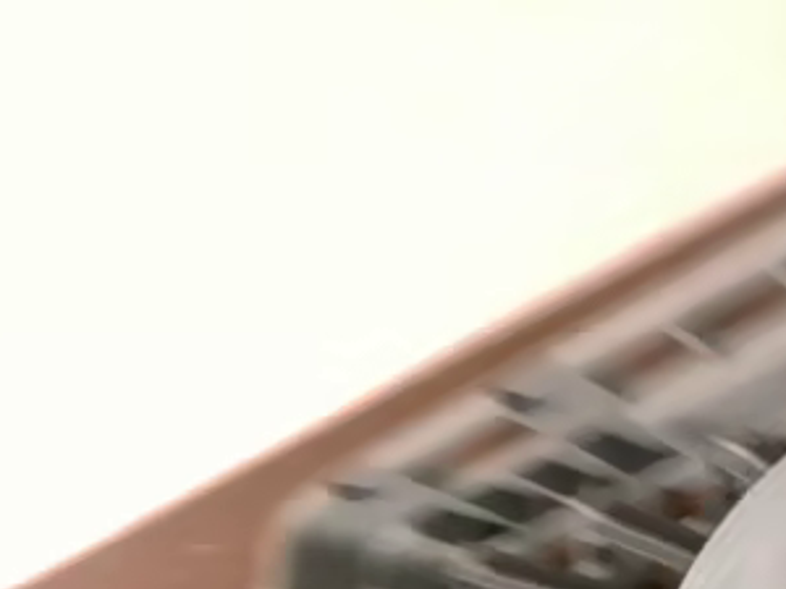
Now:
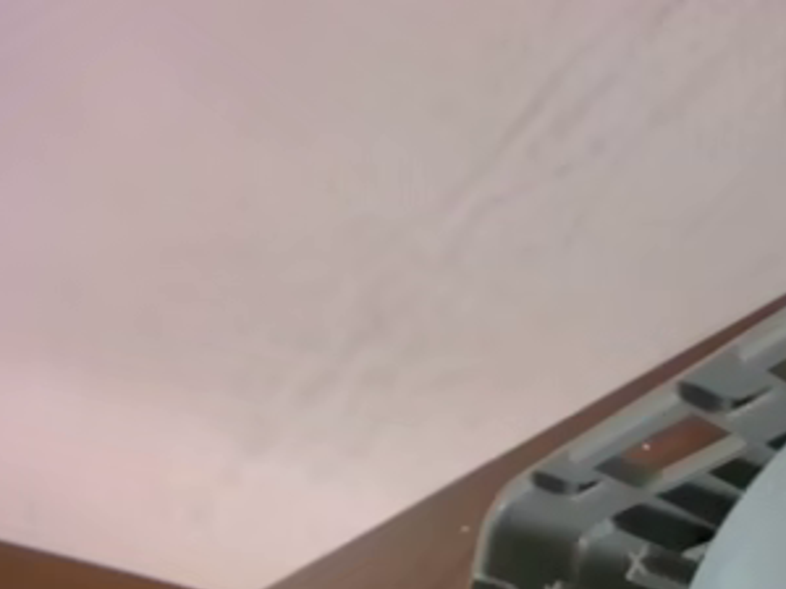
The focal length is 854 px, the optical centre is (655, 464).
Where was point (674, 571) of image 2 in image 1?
[508, 568]
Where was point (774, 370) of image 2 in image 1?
[590, 376]
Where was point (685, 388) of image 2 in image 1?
[501, 393]
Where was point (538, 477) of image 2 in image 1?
[330, 486]
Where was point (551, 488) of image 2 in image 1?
[346, 496]
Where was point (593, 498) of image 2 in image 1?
[393, 504]
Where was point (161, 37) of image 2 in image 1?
out of view
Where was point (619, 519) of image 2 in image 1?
[416, 523]
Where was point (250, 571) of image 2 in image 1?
out of view
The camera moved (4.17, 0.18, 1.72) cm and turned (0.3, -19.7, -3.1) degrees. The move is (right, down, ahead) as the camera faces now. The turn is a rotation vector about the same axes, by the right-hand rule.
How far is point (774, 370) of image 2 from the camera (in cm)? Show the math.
Same point in image 1: (590, 376)
Lens distortion: small
With the camera's turn undone = (590, 376) rotated by (-0.3, 19.7, 3.1) degrees = (894, 382)
Disparity in x = 894 - 774 = 120 px
Pixels from centre = 894 - 655 = 239 px
Depth = (focal length * move right - pixels from centre * move ahead) / disparity = (854 * 4.17 - 239 * 1.72) / 120 = (3561.18 - 411.08) / 120 = 3150.1 / 120 = 26.3 cm
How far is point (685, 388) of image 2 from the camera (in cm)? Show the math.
Same point in image 1: (501, 393)
Lens distortion: small
With the camera's turn undone = (501, 393) rotated by (-0.3, 19.7, 3.1) degrees = (801, 397)
Disparity in x = 801 - 685 = 116 px
Pixels from centre = 801 - 655 = 146 px
Depth = (focal length * move right - pixels from centre * move ahead) / disparity = (854 * 4.17 - 146 * 1.72) / 116 = (3561.18 - 251.12) / 116 = 3310.06 / 116 = 28.5 cm
